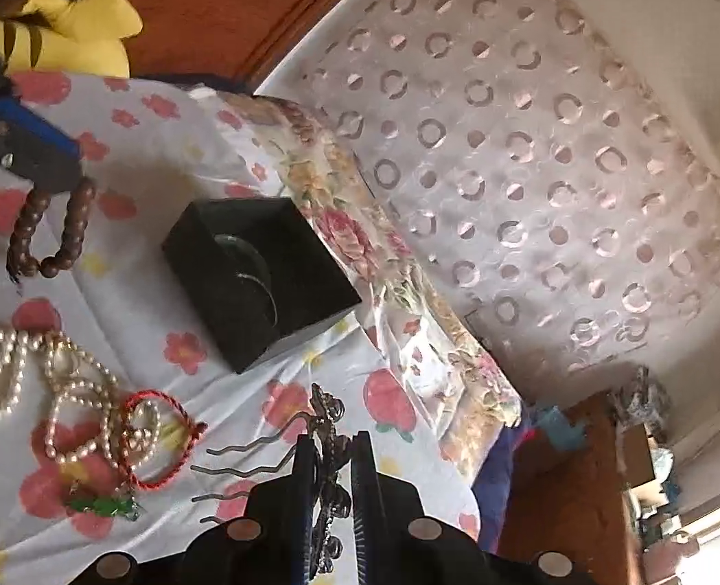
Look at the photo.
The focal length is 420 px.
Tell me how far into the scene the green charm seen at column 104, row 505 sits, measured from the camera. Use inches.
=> Roughly 7.0 in from the viewpoint.
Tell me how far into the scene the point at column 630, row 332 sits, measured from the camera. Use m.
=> Its depth is about 1.852 m.
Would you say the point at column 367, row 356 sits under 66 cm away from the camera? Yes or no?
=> Yes.
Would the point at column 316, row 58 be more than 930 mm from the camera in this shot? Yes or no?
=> Yes.
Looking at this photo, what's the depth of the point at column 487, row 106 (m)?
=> Roughly 1.880 m from the viewpoint.
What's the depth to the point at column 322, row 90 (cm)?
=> It's roughly 216.1 cm from the lens.
